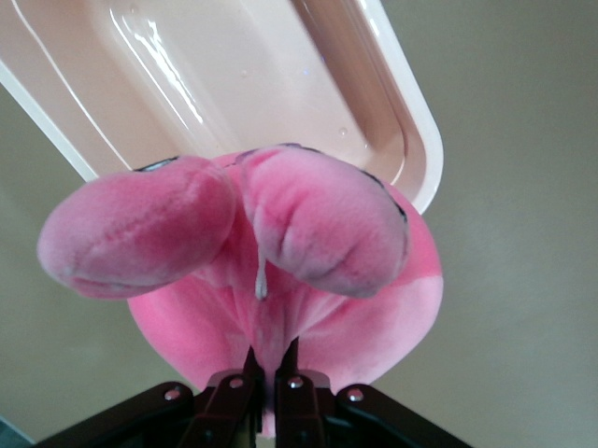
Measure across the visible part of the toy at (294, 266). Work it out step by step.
Real size ≈ 17.0 cm
Edges: (41, 261), (441, 270)
Size in pixels = √((441 − 41)² + (270 − 261)²) = 400 px
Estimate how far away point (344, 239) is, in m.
0.12
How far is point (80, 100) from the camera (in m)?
0.30
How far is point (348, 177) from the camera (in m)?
0.14
